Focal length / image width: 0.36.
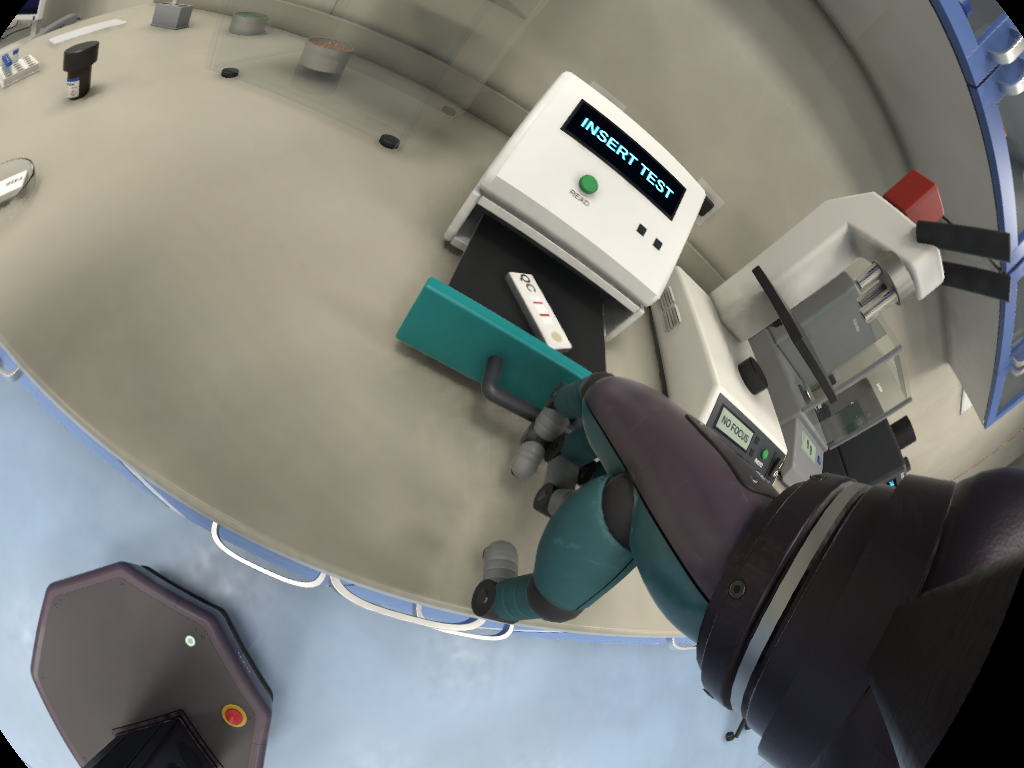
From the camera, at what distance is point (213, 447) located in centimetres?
12.9

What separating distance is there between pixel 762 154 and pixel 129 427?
35.78 inches

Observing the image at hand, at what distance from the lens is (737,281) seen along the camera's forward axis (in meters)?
0.429

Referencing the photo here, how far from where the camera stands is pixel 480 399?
0.773 ft

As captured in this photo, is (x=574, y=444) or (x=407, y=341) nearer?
(x=574, y=444)

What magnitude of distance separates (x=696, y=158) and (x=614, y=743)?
1781 millimetres

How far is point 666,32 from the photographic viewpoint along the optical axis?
390 millimetres

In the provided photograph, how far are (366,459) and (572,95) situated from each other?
1.011ft

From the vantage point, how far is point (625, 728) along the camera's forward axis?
36.69 inches

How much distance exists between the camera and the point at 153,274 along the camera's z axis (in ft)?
0.447

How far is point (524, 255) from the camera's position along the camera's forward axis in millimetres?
309

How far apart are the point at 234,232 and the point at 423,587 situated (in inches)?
9.51

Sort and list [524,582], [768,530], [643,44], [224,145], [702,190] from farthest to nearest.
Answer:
[643,44] → [702,190] → [224,145] → [524,582] → [768,530]

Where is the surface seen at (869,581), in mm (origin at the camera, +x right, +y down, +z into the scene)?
(50, 28, 29)

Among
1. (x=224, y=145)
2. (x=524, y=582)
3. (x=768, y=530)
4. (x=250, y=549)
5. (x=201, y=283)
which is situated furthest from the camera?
(x=250, y=549)

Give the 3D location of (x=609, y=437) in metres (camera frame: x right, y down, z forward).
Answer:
(0.029, 0.016, 0.108)

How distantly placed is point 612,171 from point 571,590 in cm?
29.4

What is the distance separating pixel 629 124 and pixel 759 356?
1.946ft

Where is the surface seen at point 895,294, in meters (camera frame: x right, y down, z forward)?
(0.394, -0.092, 0.229)

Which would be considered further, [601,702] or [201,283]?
[601,702]

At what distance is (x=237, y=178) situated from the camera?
7.87 inches

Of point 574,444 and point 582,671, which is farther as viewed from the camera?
point 582,671

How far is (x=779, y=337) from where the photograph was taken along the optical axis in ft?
2.040
